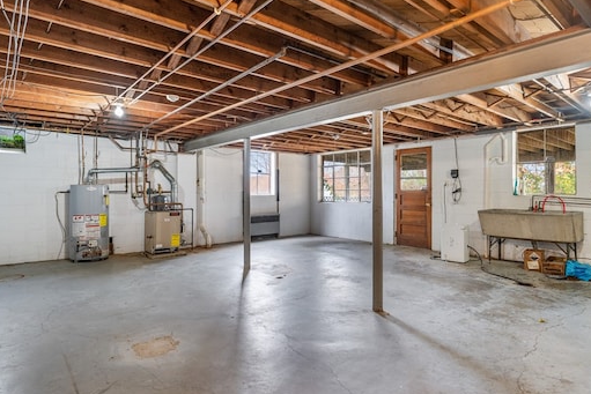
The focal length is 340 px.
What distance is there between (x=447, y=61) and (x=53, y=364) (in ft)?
12.9

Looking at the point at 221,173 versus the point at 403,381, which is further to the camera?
the point at 221,173

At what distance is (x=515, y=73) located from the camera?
8.17 ft

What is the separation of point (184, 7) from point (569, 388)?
3.64 m

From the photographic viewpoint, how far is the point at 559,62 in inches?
89.9

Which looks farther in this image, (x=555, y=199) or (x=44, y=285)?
(x=555, y=199)

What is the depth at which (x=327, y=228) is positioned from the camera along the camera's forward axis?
9568 millimetres

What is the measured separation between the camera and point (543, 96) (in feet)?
14.9

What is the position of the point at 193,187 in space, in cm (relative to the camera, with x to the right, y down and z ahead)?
(-228, -21, 770)

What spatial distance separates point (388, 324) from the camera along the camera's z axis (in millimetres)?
3280

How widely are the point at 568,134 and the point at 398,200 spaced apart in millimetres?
3274

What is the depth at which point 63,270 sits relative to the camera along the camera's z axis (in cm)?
536

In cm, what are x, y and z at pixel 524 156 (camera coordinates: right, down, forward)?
(403, -71, 609)

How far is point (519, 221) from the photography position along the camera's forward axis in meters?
5.42

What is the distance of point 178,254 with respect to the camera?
22.1ft

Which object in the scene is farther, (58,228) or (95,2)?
(58,228)

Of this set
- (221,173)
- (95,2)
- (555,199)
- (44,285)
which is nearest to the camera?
(95,2)

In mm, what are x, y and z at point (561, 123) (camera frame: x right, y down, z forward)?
(4158, -1159, 5416)

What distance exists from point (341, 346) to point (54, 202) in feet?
19.2

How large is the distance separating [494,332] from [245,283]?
291cm

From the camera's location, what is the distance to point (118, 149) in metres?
6.83

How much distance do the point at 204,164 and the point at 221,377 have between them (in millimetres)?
5990

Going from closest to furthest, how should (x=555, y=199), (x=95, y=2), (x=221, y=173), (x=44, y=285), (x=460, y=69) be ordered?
(x=95, y=2) → (x=460, y=69) → (x=44, y=285) → (x=555, y=199) → (x=221, y=173)
